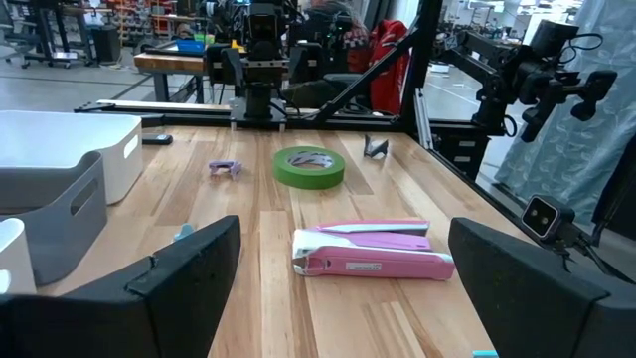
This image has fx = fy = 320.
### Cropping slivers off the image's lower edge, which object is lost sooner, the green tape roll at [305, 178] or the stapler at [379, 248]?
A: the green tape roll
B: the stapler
B

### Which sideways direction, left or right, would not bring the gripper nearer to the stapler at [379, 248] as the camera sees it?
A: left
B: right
A

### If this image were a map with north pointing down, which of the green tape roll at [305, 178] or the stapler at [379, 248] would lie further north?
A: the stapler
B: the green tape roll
A

